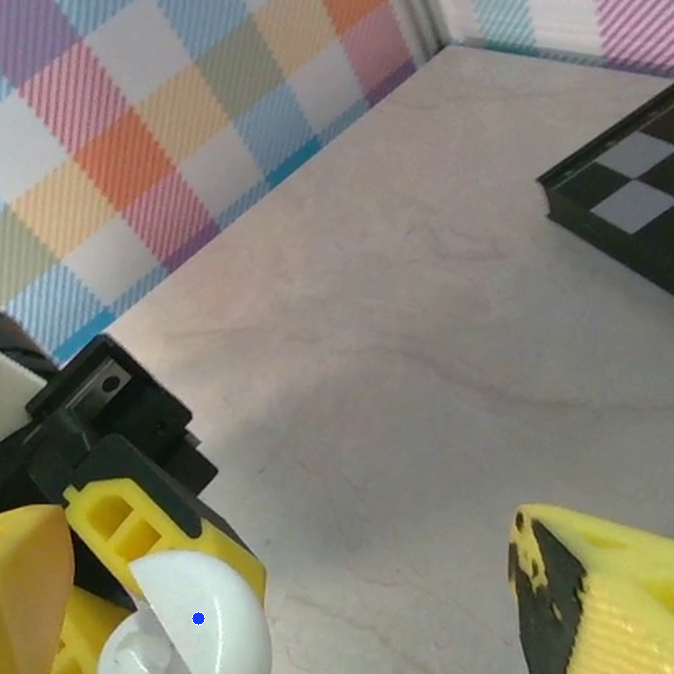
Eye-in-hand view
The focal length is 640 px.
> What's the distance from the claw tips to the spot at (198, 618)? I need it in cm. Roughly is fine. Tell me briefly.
From the fingertips, the distance to the spot at (198, 618) comes to 5 cm.
